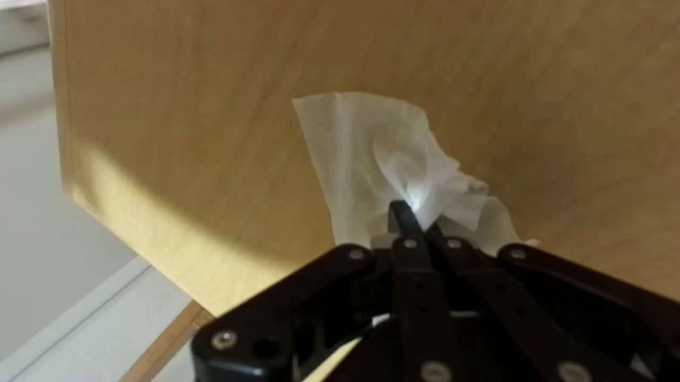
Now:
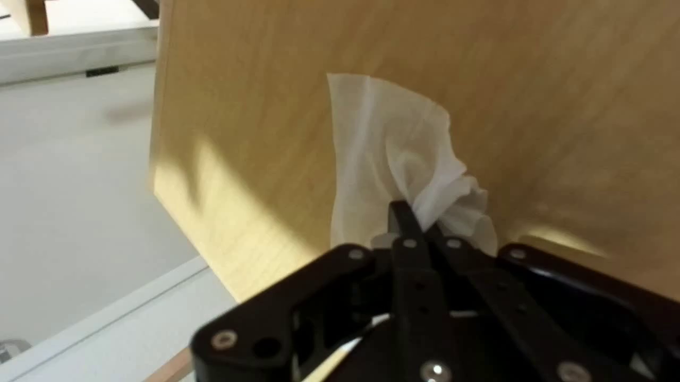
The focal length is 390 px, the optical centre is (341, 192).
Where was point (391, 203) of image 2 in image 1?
moved
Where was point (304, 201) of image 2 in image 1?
[259, 184]
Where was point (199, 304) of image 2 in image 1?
[141, 309]
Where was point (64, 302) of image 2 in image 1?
out of view
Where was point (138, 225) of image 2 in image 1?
[52, 238]
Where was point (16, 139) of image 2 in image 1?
out of view
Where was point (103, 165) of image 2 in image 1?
out of view
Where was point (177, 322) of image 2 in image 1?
[119, 333]
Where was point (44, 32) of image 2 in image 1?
out of view
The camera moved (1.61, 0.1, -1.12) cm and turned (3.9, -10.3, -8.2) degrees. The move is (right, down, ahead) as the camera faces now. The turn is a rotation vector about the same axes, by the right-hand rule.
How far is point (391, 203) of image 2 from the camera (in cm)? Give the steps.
Match in image 1: it moved, so can't triangulate
Estimated depth ~ 16.3 cm
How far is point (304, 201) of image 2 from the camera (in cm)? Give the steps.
Match in image 1: (259, 184)
Lens distortion: small
Corrected for the turn = (259, 184) rotated by (-3.9, 10.3, 8.2) degrees = (330, 204)
Parallax in x = 330 - 304 = 26 px
Pixels from centre = 330 - 341 = -11 px
Depth = (focal length * move right - pixels from centre * move ahead) / parallax = (390 * 1.61 - (-11) * (-1.12)) / 26 = (627.9 - 12.32) / 26 = 615.58 / 26 = 23.7 cm
